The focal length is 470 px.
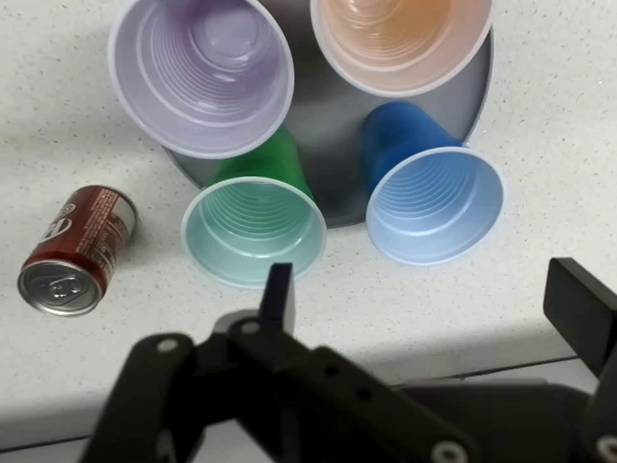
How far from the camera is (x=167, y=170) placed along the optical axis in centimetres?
40.7

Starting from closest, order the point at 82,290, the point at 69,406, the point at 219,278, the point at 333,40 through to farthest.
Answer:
the point at 333,40
the point at 219,278
the point at 82,290
the point at 69,406

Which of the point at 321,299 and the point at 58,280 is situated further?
the point at 321,299

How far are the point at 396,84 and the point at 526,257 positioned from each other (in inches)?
12.33

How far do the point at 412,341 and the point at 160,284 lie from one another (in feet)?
0.957

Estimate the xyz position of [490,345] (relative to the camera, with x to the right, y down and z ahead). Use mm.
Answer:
(222, 139, 565)

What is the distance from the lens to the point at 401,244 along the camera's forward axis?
331mm

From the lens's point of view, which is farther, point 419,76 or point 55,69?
point 55,69

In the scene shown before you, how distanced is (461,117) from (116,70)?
0.263 metres

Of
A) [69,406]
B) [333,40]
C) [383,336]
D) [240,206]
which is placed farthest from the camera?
[69,406]

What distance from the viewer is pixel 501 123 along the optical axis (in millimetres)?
395

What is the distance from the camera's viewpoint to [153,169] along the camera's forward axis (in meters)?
0.406

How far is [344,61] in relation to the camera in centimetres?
25.4

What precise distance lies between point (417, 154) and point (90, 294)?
0.822 ft

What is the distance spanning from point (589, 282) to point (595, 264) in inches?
16.97

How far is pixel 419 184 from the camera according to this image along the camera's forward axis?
36.9 centimetres

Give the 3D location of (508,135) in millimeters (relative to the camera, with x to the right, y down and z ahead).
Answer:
(175, -84, 402)

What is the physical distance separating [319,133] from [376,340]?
271mm

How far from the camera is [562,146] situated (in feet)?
1.350

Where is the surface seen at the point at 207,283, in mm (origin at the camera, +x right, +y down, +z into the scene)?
(-102, 52, 483)

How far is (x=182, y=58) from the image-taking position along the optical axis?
12.57 inches

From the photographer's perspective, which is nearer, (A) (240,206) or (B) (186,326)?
(A) (240,206)

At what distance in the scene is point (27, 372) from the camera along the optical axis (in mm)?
544
